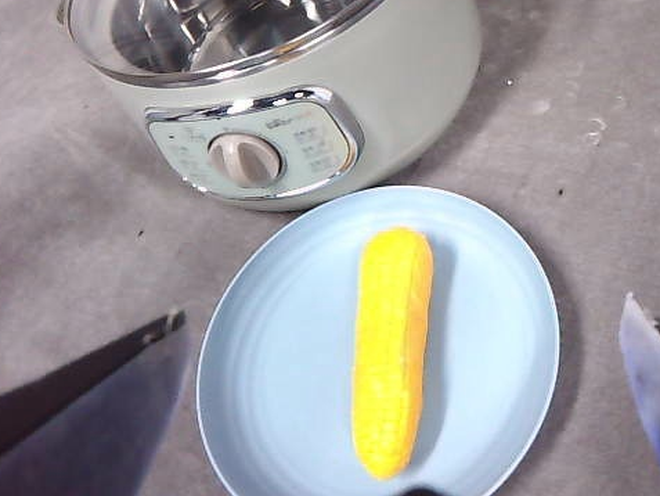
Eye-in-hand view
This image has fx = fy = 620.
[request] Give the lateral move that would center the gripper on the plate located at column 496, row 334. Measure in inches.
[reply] 1.8 inches to the right, approximately.
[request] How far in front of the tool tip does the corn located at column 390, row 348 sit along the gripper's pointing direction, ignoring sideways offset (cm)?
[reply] 15.2 centimeters forward.
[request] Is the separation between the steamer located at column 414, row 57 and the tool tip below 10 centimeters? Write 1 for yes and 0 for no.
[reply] 0
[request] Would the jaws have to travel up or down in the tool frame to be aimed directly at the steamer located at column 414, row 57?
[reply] Go up.
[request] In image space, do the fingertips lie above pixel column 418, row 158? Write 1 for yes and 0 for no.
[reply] 0.
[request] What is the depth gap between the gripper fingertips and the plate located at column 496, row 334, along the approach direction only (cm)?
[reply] 17.4 centimeters ahead.
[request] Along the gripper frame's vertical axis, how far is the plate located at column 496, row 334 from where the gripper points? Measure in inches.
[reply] Shift 4.5 inches down.
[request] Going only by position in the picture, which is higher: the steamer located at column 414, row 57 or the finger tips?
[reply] In the picture, the steamer located at column 414, row 57 appears higher than the finger tips.
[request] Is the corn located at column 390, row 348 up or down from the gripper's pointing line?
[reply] Move the gripper down.
